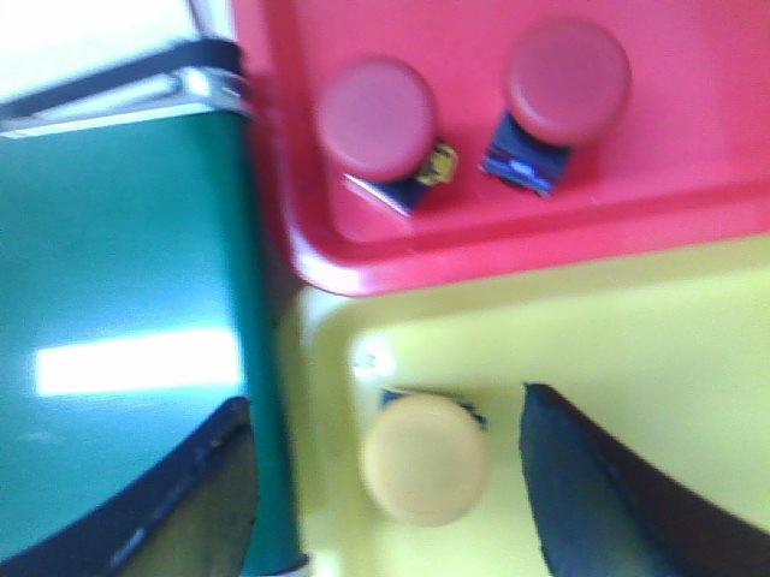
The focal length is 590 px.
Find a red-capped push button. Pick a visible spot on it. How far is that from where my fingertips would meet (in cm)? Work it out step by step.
Where the fingertips would meet: pixel (396, 436), depth ≈ 11.7 cm
Red-capped push button: pixel (568, 75), depth ≈ 18.0 cm
Ahead = object depth - fingertip depth = 18.0 - 11.7 = 6.3 cm
Right of the fingertips ≈ 5.4 cm
Down from the fingertips ≈ -9.2 cm
Straight-line distance = √(ahead² + right² + down²) = √(6.3² + 5.4² + (-9.2)²) = 12.4 cm
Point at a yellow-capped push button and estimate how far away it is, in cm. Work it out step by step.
Location: (424, 447)
Edges: (424, 394), (424, 524)
Size in the image = 524 - 394 = 130 px
Actual size ≈ 3.8 cm
Distance = focal length × actual size / size in the image = 590 × 3.8 / 130 = 17.2 cm
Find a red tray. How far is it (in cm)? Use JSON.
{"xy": [677, 177], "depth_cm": 25.4}
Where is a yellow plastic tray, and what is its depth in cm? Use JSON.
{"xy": [653, 341], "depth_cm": 25.1}
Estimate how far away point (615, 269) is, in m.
0.248
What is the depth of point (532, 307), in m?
0.254
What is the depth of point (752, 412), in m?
0.247
